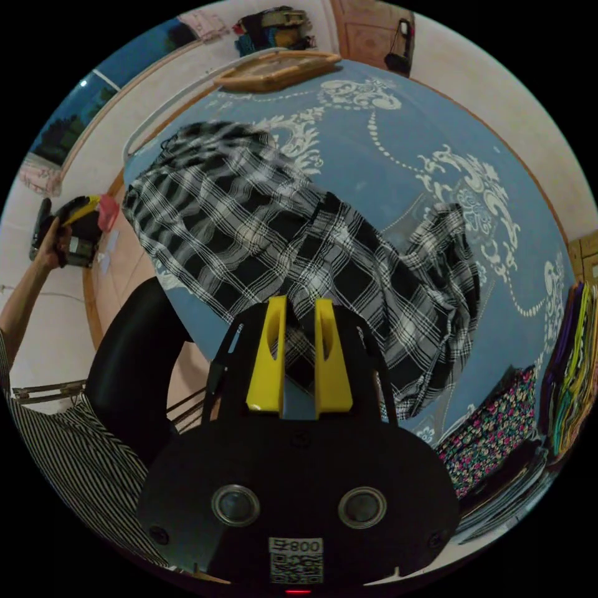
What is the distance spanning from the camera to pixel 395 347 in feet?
0.799

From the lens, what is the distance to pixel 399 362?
0.239m

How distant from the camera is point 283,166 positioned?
0.317m

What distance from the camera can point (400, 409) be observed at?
0.757 feet

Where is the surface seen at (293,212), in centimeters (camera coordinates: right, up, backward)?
(-1.5, 16.6, -28.9)

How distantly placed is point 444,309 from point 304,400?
277 mm

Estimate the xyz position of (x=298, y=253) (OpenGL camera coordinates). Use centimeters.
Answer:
(-0.4, 8.6, -28.2)

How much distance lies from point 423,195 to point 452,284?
0.743 feet

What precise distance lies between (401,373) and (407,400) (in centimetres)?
5.3

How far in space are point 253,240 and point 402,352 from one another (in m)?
0.311

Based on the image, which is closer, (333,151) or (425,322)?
(425,322)

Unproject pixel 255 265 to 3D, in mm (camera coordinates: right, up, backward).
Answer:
(-77, 67, -285)

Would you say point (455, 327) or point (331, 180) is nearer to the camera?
point (455, 327)

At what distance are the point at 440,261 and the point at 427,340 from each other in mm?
147

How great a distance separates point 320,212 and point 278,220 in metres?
0.077

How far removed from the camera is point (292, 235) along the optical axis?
0.287 meters

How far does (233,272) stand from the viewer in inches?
10.97

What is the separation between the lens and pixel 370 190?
0.309 meters

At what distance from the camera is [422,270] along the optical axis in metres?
0.245

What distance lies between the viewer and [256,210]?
291 millimetres
